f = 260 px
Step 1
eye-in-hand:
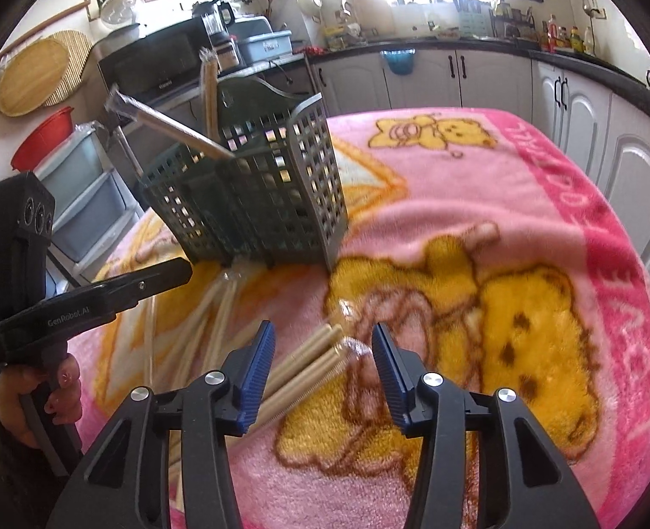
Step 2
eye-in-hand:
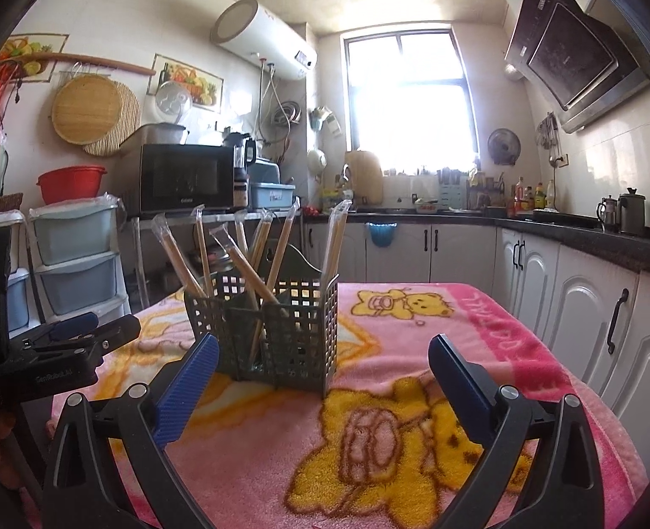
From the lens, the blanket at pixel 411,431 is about 195 millimetres away.
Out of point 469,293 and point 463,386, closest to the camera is point 463,386.
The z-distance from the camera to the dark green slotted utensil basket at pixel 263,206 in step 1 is 181 millimetres.
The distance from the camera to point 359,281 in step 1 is 193 millimetres.
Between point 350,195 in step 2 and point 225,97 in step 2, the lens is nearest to point 225,97 in step 2.
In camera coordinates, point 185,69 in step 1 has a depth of 594 millimetres.
